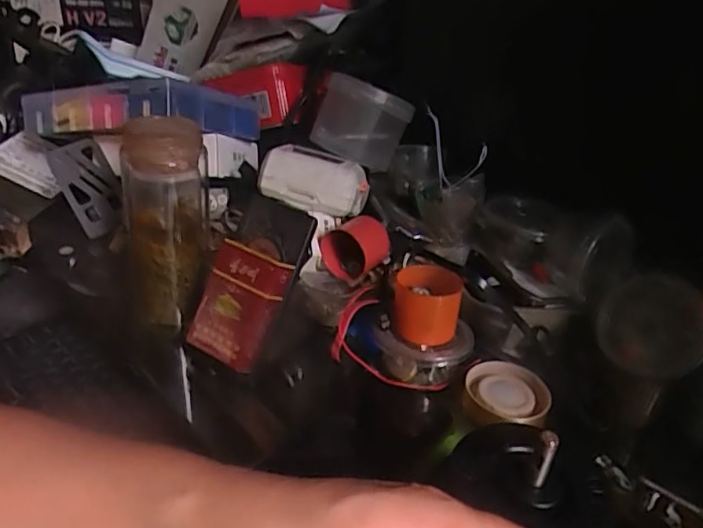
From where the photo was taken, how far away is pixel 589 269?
47.1cm

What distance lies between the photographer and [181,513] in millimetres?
247

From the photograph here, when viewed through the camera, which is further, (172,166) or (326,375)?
(326,375)

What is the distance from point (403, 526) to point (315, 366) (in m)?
0.291

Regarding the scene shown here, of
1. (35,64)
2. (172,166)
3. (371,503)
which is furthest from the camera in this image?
(35,64)

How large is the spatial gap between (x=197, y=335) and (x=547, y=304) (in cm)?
28.8

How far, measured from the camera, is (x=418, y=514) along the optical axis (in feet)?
0.770

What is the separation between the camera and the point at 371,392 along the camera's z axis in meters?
0.539

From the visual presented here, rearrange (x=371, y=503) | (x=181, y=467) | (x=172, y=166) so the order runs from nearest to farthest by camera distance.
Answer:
(x=371, y=503) < (x=181, y=467) < (x=172, y=166)

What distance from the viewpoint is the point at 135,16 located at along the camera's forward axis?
80.7 cm

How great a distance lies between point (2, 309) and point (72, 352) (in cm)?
16.6

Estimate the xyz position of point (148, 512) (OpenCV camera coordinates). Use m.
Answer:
(-0.089, 0.108, 0.256)

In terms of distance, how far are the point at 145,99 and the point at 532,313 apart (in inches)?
14.64

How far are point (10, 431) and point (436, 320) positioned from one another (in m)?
0.284

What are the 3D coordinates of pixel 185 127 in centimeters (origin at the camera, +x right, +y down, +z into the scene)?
(-12.6, -10.4, 44.6)

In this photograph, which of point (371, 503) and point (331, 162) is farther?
point (331, 162)

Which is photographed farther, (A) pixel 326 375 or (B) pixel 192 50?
(B) pixel 192 50

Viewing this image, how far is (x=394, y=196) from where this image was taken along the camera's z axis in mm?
602

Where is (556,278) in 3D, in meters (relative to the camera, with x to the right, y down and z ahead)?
(0.178, 0.013, 0.509)

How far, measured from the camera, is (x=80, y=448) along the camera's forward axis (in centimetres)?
29.5

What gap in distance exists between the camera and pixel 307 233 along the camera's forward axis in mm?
453

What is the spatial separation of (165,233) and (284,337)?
13.6 centimetres

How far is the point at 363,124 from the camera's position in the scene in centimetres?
56.3
